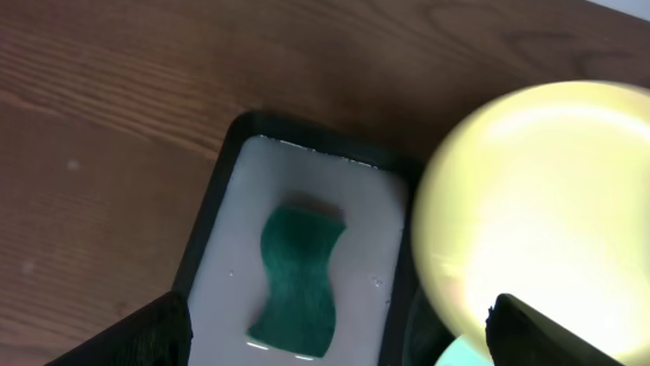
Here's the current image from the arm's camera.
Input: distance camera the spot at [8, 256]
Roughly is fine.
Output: It's about 33 centimeters away.
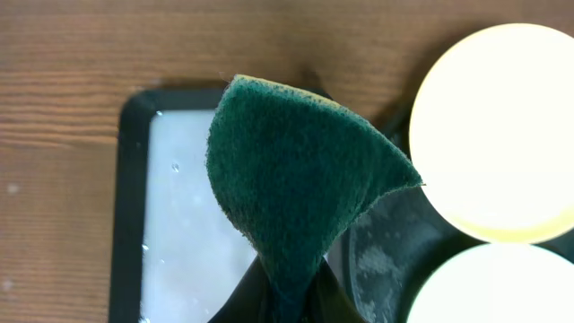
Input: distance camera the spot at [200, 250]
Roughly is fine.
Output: It's about 27 centimeters away.
